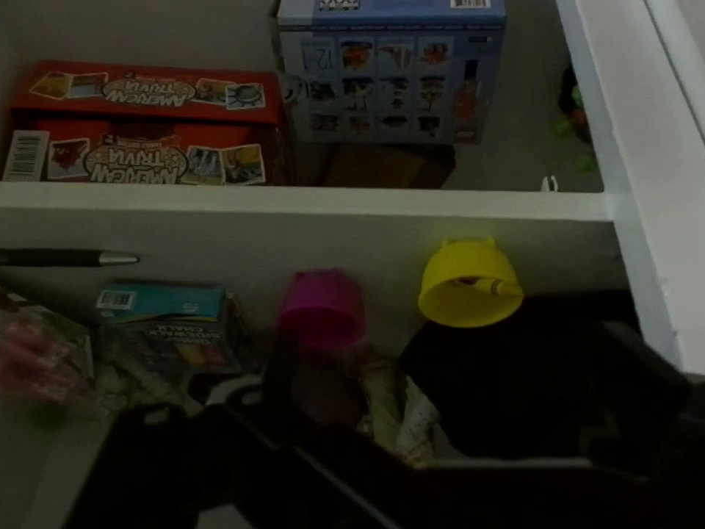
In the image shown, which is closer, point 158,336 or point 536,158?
point 158,336

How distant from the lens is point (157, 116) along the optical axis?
529 millimetres

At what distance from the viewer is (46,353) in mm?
394

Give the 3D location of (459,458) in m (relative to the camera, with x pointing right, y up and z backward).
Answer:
(0.085, -0.155, -0.430)

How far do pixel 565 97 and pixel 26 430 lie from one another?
0.678 m

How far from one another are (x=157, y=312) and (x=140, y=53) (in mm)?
354

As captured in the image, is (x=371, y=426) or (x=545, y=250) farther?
(x=371, y=426)

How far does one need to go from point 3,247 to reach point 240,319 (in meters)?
0.165

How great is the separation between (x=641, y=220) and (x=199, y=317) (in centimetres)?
26.9

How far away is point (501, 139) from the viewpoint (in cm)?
60.5

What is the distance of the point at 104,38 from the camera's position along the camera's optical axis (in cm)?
57.1

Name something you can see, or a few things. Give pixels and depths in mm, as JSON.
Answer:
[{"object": "yellow bowl", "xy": [467, 261], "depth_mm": 302}, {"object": "crayon", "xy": [496, 286], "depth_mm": 297}]

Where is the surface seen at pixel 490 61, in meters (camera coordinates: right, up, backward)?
(0.121, 0.178, -0.475)

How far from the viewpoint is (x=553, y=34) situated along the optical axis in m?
0.511

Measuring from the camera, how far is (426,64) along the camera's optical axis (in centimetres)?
48.0

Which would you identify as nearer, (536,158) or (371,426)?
(371,426)

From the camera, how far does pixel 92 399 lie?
1.534 feet

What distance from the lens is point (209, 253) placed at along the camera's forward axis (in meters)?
0.353
